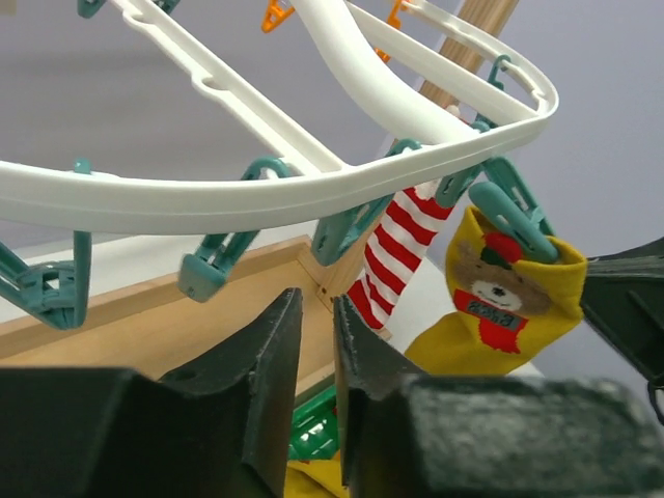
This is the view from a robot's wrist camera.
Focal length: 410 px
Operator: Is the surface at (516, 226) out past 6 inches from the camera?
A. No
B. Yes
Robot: B
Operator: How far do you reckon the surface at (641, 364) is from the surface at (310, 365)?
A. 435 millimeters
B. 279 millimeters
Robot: A
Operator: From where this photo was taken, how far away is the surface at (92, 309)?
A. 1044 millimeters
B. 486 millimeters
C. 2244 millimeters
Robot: B
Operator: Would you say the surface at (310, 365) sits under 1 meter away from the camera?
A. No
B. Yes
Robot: B
